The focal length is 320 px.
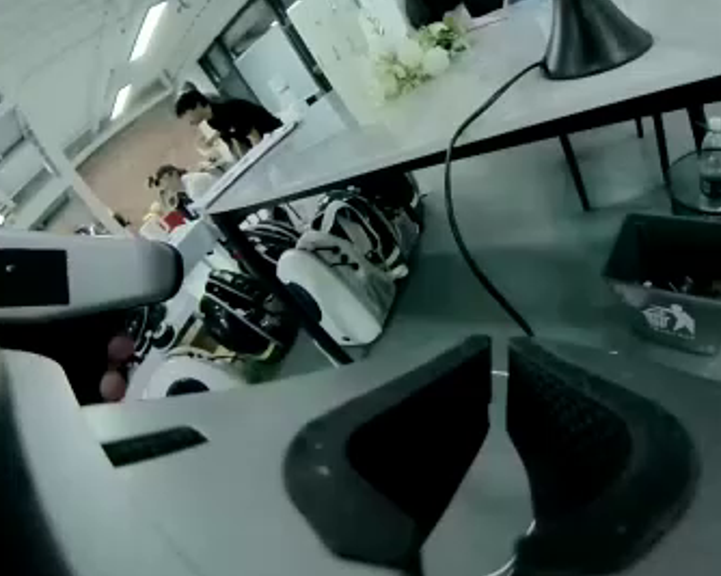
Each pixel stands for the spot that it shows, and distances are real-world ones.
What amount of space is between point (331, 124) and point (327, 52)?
3.65m

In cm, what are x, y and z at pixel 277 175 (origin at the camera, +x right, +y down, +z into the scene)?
(-13.3, -16.2, 50.6)

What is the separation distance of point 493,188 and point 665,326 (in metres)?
0.99

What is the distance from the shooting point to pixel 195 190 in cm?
286.9

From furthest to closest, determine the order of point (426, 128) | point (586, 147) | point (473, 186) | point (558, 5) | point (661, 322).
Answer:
point (473, 186)
point (586, 147)
point (661, 322)
point (426, 128)
point (558, 5)

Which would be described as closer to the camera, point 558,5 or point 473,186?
point 558,5

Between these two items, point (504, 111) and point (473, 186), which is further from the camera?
point (473, 186)

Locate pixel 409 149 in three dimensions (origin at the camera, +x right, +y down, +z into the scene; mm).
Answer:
(35, -113, 259)

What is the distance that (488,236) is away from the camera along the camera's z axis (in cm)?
116.2

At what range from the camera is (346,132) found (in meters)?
0.43

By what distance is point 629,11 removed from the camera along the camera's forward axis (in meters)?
0.17

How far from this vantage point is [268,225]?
164.0 cm

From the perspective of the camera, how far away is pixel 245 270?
5.172 ft

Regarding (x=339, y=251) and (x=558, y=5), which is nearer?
(x=558, y=5)

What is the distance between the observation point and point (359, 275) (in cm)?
118.5

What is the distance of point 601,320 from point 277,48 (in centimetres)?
530.3

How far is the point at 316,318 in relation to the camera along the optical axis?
1168 mm

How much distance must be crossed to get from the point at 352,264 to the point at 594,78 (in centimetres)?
104.5

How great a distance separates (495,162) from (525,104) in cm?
140.7

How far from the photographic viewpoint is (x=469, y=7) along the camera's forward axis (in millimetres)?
1234

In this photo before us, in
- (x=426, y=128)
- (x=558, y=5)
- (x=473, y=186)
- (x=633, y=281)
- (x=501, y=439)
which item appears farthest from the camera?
(x=473, y=186)

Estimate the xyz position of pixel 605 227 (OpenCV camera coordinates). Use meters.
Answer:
(0.742, -0.149, 0.816)

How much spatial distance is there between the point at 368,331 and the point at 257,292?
0.60 meters
